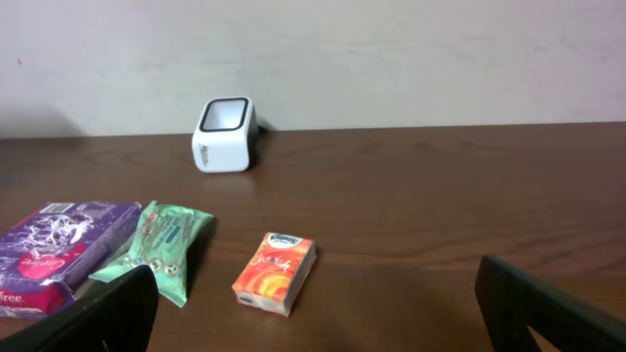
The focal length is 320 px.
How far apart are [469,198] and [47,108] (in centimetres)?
83.1

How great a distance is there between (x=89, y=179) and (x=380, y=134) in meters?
0.502

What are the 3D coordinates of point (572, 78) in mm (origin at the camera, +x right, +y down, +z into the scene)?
(425, -156, 509)

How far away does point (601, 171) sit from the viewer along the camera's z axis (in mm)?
410

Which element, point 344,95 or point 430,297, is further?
point 344,95

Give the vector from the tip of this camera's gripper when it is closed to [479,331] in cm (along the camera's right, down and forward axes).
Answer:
(13.3, 8.8, 15.0)

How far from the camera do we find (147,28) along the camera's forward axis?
562 millimetres

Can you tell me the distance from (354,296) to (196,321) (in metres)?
0.142

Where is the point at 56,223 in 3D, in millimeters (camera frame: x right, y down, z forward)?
(-258, 50, 320)

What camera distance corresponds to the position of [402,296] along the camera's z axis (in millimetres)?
279

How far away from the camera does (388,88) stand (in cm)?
55.7

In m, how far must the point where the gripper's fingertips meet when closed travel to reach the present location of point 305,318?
0.196

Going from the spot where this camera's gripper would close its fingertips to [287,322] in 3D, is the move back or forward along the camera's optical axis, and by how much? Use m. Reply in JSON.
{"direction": "forward", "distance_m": 0.174}

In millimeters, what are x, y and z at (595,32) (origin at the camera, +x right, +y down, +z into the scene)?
(428, -213, 473)

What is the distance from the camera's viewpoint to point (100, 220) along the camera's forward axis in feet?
1.055

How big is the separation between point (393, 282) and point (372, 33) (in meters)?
0.398

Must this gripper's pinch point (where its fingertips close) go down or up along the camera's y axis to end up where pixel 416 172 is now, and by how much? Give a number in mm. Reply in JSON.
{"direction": "up", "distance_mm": 38}

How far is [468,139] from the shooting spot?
52.4cm

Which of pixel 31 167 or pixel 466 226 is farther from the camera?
pixel 31 167

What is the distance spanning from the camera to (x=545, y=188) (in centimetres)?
39.0

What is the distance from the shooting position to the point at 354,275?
30.5 centimetres

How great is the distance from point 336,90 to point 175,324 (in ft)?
1.448

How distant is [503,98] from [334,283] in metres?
0.455

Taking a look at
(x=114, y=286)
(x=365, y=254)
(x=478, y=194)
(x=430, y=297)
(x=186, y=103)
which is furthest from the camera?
(x=186, y=103)

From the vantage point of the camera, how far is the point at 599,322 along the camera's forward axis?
2.32 inches

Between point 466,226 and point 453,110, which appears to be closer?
point 466,226

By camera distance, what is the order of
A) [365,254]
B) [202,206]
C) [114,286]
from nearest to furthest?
1. [114,286]
2. [365,254]
3. [202,206]
